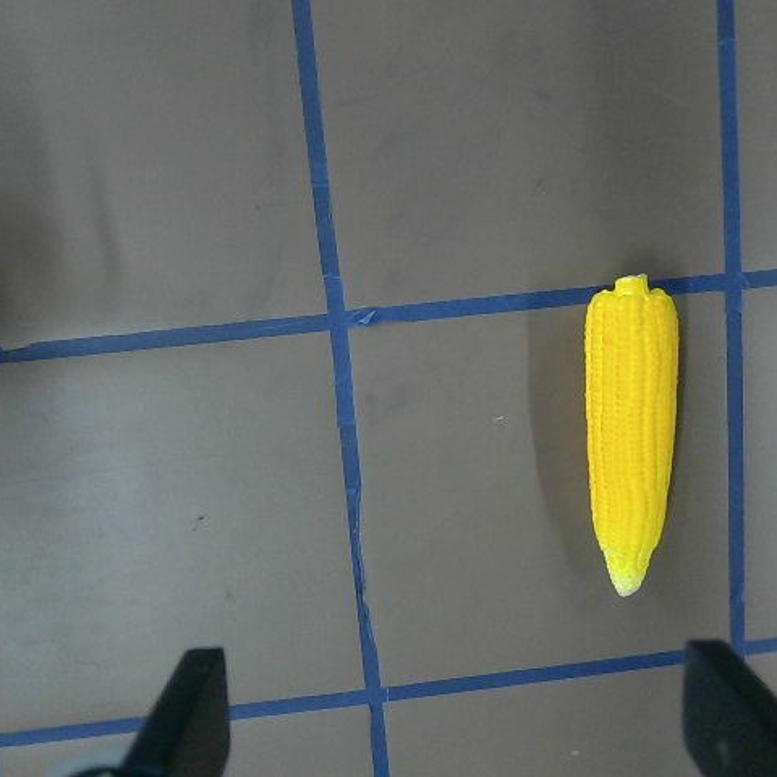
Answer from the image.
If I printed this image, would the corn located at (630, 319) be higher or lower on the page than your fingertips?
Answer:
In the image, the corn located at (630, 319) appears higher than the fingertips.
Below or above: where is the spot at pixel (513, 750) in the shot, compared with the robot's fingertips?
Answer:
In the shot, the spot at pixel (513, 750) is below the robot's fingertips.
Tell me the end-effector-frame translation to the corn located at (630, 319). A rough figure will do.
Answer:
In the end effector's own frame, reaching the corn takes a move of 11 centimeters right, 7 centimeters up and 26 centimeters forward.
